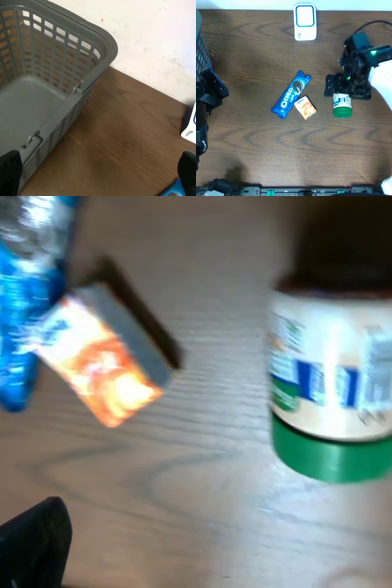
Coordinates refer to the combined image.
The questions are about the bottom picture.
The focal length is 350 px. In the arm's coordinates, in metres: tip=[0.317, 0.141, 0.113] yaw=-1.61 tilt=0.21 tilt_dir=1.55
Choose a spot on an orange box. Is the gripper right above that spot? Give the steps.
Orange box: pixel (100, 359)
Going straight down, the gripper lands at: (272, 405)
Gap right in the picture: about -0.100 m
Gap up in the picture: about 0.004 m
Picture right, in the arm's axes = (cos(yaw), sin(yaw)) = (cos(-1.61), sin(-1.61)) = (-0.039, -0.999)
Picture up, in the arm's axes = (-sin(yaw), cos(yaw)) = (0.999, -0.039)
Move = gap right * picture right + gap up * picture up = -0.100 * (-0.039, -0.999) + 0.004 * (0.999, -0.039) = (0.008, 0.100) m
Target = tip + move = (0.317, 0.141) + (0.008, 0.100) = (0.325, 0.241) m
Length of the move = sqrt(0.008^2 + 0.100^2) = 0.100 m
Lined up (within 0.02 m)? 0.100 >= 0.02, so no
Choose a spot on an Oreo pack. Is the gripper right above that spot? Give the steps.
Oreo pack: pixel (2, 299)
Going straight down, the gripper lands at: (272, 405)
Gap right in the picture: about -0.166 m
Gap up in the picture: about 0.034 m
Picture right, in the arm's axes = (cos(yaw), sin(yaw)) = (cos(-1.61), sin(-1.61)) = (-0.039, -0.999)
Picture up, in the arm's axes = (-sin(yaw), cos(yaw)) = (0.999, -0.039)
Move = gap right * picture right + gap up * picture up = -0.166 * (-0.039, -0.999) + 0.034 * (0.999, -0.039) = (0.040, 0.165) m
Target = tip + move = (0.317, 0.141) + (0.040, 0.165) = (0.357, 0.306) m
Length of the move = sqrt(0.040^2 + 0.165^2) = 0.170 m
Lined up (within 0.02 m)? 0.170 >= 0.02, so no
